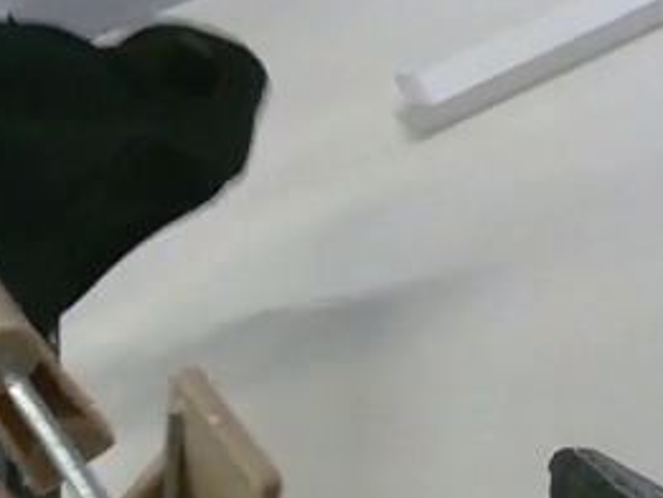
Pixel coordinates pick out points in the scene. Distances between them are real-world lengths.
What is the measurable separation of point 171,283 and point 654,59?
0.986 ft

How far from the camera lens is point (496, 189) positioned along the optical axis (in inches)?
24.23

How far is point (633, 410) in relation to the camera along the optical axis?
0.513 m

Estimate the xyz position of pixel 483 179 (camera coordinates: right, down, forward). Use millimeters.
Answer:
(83, -37, 624)

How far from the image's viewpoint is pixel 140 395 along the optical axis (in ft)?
1.986

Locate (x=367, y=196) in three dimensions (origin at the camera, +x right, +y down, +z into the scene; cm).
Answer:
(1.9, -2.9, 64.1)

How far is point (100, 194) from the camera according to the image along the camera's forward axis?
1.382ft

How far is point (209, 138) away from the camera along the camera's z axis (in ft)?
1.468

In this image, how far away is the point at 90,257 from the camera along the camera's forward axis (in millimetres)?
429

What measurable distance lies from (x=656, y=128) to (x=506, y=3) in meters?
0.142

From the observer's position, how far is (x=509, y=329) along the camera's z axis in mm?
559

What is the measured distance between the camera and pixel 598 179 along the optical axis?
600mm

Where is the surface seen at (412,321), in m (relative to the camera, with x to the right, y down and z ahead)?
(0.041, 0.039, 0.580)

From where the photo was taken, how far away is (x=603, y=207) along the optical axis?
0.587 metres
